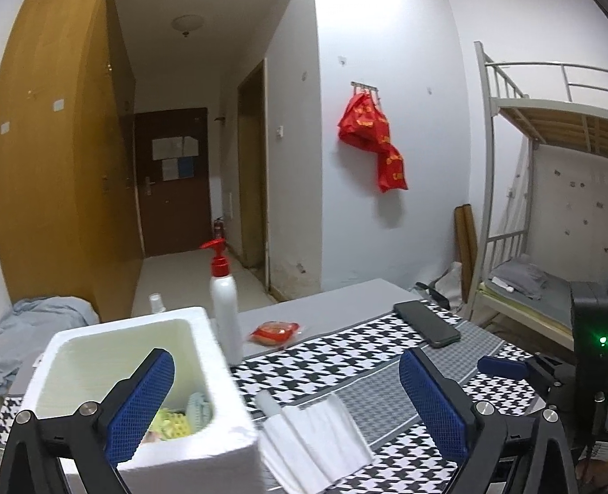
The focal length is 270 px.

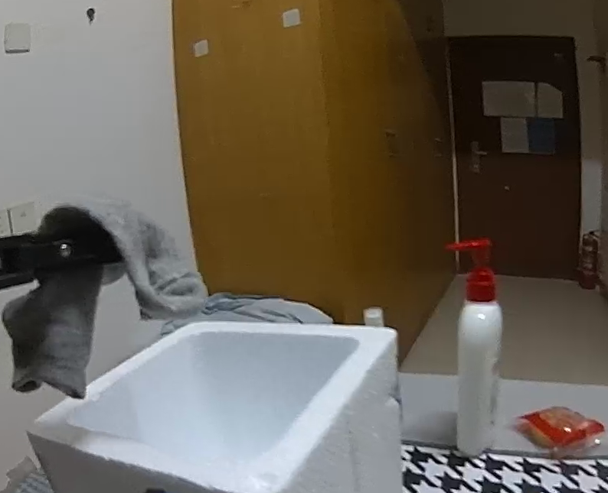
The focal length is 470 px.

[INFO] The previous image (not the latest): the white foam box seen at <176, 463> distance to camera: 0.09 metres.
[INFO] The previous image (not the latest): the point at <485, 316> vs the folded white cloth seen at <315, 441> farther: The point at <485, 316>.
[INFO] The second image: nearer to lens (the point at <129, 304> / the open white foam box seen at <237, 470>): The open white foam box seen at <237, 470>.
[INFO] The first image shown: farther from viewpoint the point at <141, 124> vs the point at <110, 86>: The point at <141, 124>.
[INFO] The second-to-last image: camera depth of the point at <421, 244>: 1.95 metres.
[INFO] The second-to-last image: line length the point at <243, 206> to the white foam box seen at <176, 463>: 2.87 metres.
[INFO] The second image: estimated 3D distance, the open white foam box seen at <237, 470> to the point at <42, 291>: 0.12 metres.
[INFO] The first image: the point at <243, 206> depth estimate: 2.85 metres.
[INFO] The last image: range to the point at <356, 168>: 1.72 metres.
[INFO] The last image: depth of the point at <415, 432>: 0.44 metres.
